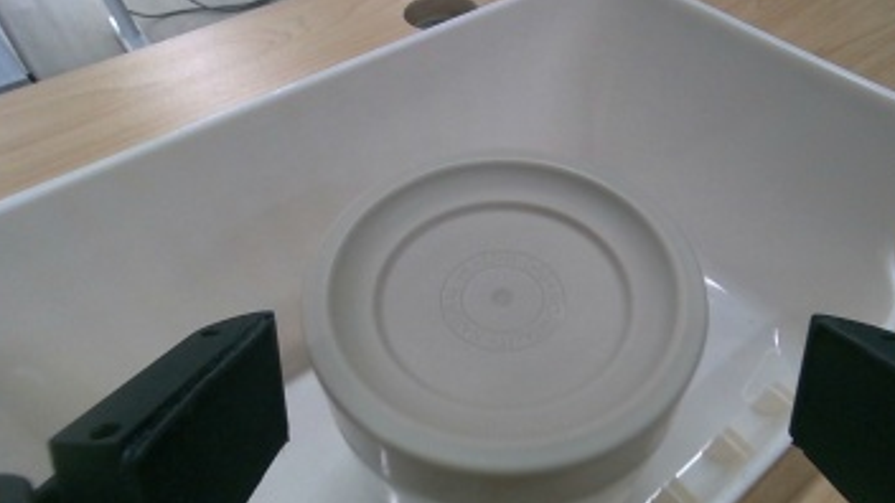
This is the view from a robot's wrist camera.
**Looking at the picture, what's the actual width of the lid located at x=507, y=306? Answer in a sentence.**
The real-world width of the lid located at x=507, y=306 is close to 7.4 cm.

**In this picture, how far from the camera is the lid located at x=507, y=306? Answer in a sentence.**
Judging by eye, the lid located at x=507, y=306 is 11.1 cm from the camera.

